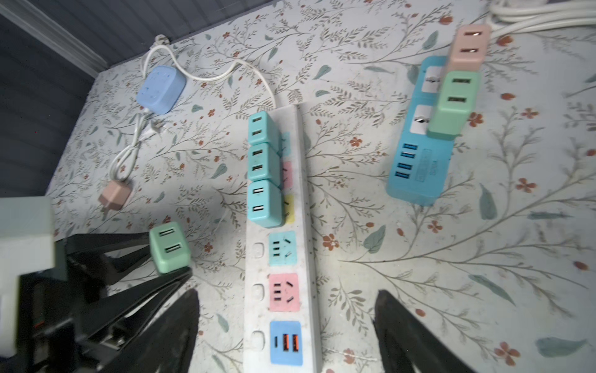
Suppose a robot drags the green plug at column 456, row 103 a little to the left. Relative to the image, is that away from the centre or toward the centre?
Toward the centre.
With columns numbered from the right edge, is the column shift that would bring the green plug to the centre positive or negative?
Positive.
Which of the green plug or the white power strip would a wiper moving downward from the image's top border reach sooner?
The green plug.
